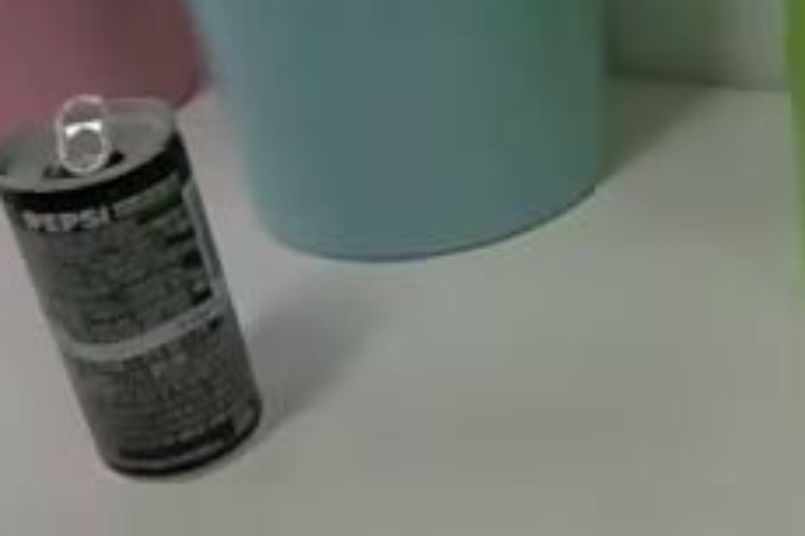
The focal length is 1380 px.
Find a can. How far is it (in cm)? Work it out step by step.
Pixel: (117, 239)
Opposite edges: (70, 104), (191, 469)
Size in pixels = sqrt((191 - 70)**2 + (469 - 104)**2) = 385 px
Physical size ~ 11.3 cm
Distance from the camera = focal length * physical size / size in pixels = 1380 * 11.3 / 385 = 40.5 cm
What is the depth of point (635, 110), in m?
0.59
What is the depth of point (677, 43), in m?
0.60
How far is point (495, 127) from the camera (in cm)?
49.2
